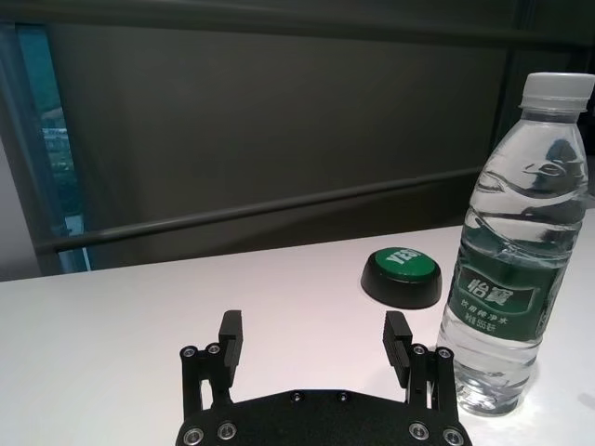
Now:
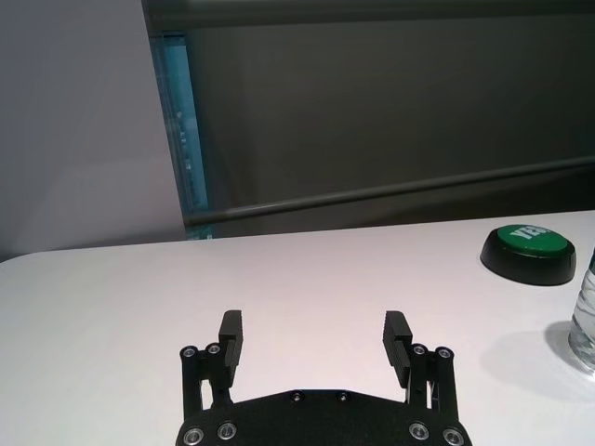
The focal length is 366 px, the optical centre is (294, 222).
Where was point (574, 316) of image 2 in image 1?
hidden
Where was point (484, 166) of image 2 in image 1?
[372, 176]
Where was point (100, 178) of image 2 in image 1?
out of view
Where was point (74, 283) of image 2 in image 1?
out of view
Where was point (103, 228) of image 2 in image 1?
out of view
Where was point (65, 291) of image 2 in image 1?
out of view
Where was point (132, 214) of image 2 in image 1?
out of view
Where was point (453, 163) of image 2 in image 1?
[344, 174]
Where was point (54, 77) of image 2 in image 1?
out of view
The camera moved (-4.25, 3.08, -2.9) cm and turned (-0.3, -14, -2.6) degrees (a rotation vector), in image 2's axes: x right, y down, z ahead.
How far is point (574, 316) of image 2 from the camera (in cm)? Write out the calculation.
In image 1: hidden, so can't triangulate
Depth by eye ≈ 26.8 cm
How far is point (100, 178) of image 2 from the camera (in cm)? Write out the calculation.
In image 1: out of view, so can't triangulate
Depth by eye ≈ 47.5 cm
